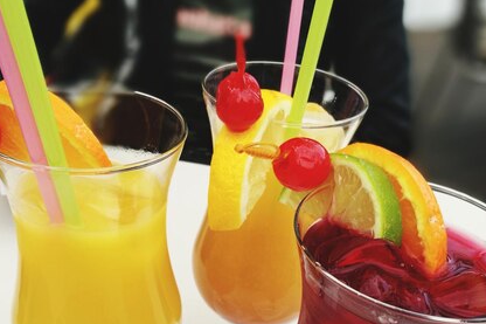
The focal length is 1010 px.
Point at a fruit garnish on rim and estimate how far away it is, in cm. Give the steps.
Position in the image: (242, 165)
Endpoints: (214, 229), (275, 90)
Span in pixels = sqrt((275 - 214)^2 + (229 - 90)^2) = 152 px
Physical span ≈ 7.2 cm
Distance = focal length * physical span / span in pixels = 1010 * 7.2 / 152 = 47.8 cm
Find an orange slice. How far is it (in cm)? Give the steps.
Position in the image: (410, 206)
Endpoints: (369, 143), (443, 264)
Span in pixels = sqrt((443 - 369)^2 + (264 - 143)^2) = 142 px
Physical span ≈ 5.7 cm
Distance = focal length * physical span / span in pixels = 1010 * 5.7 / 142 = 40.5 cm
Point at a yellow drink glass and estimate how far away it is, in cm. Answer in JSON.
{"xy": [102, 289], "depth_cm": 46.2}
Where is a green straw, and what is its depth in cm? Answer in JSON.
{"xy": [318, 21], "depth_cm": 45.3}
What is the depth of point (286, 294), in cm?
52.4
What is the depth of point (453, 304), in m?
0.408
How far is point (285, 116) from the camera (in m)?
0.492
